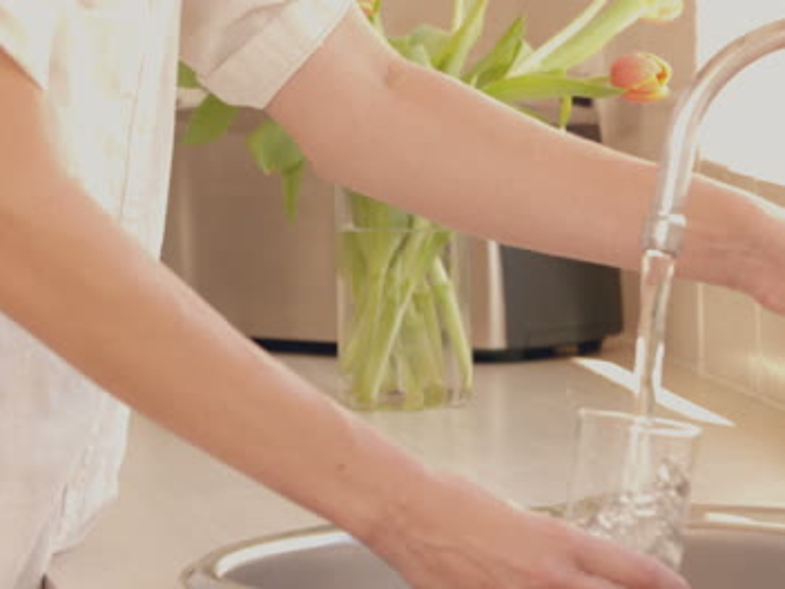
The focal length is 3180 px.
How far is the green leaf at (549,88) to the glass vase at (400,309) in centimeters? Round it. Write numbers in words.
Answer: twenty centimetres
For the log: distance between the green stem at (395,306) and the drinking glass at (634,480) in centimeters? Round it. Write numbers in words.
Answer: seventy-one centimetres
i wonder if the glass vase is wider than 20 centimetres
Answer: no
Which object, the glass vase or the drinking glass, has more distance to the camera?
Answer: the glass vase
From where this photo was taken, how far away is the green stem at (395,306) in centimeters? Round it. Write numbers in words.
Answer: two hundred thirty-seven centimetres
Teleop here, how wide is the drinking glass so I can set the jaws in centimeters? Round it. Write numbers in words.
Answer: seven centimetres
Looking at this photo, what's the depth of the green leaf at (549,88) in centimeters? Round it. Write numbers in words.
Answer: two hundred thirty-two centimetres
